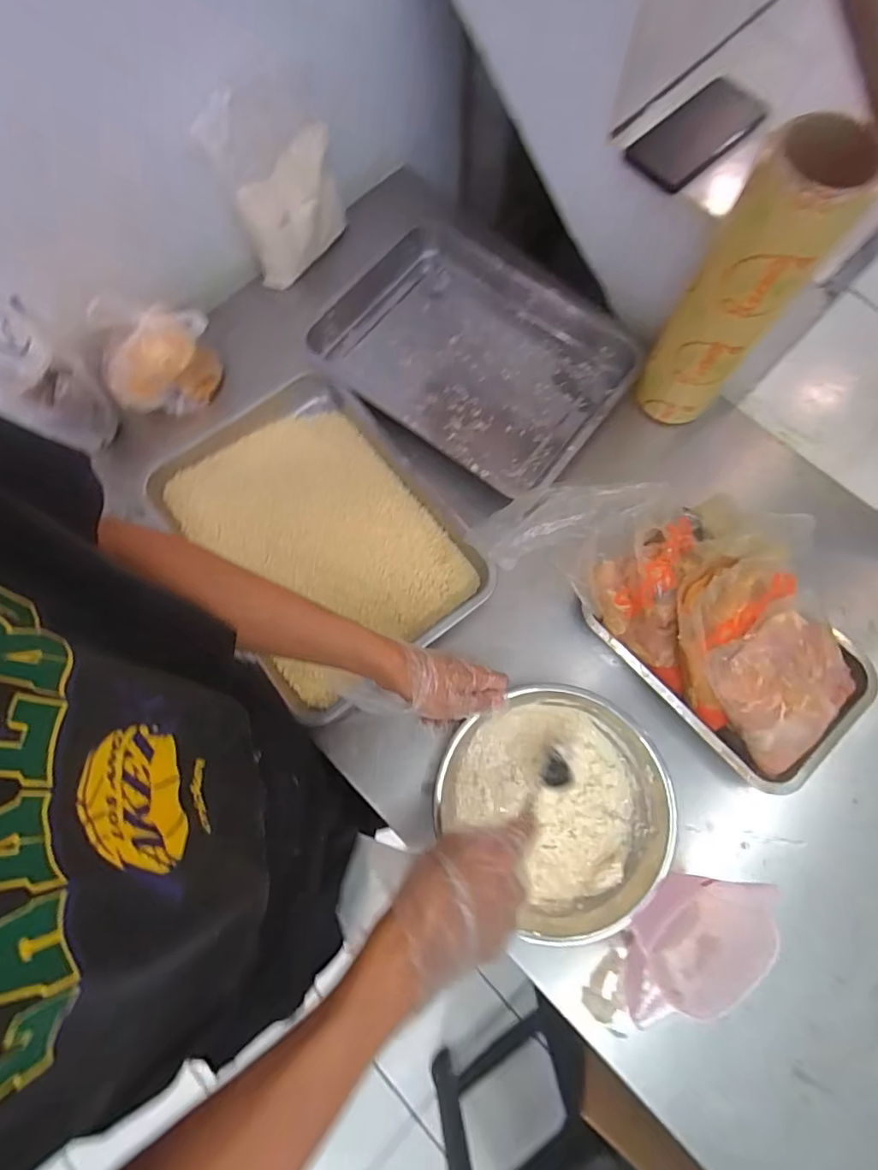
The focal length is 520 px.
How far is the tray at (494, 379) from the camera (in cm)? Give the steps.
Opposite edges: (358, 277), (592, 436)
Real size ≈ 38.5 cm
Size in pixels = √((592 − 358)² + (436 − 277)²) = 283 px
Distance = focal length × real size ÷ size in pixels = 520 × 38.5 ÷ 283 = 70.7 cm
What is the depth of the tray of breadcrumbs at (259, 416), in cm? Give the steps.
Opposite edges: (263, 398), (431, 645)
Real size ≈ 36.5 cm
Size in pixels = √((431 − 263)² + (645 − 398)²) = 299 px
Distance = focal length × real size ÷ size in pixels = 520 × 36.5 ÷ 299 = 63.5 cm
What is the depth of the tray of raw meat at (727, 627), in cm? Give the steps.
Opposite edges: (631, 509), (852, 726)
Real size ≈ 33.9 cm
Size in pixels = √((852 − 631)² + (726 − 509)²) = 310 px
Distance = focal length × real size ÷ size in pixels = 520 × 33.9 ÷ 310 = 56.9 cm
